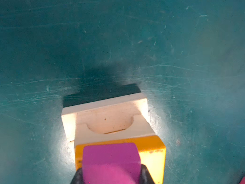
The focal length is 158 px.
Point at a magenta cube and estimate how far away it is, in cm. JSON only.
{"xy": [110, 171], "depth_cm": 8.1}
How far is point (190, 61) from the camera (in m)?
0.150
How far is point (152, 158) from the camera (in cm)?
10.7
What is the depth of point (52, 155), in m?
0.156
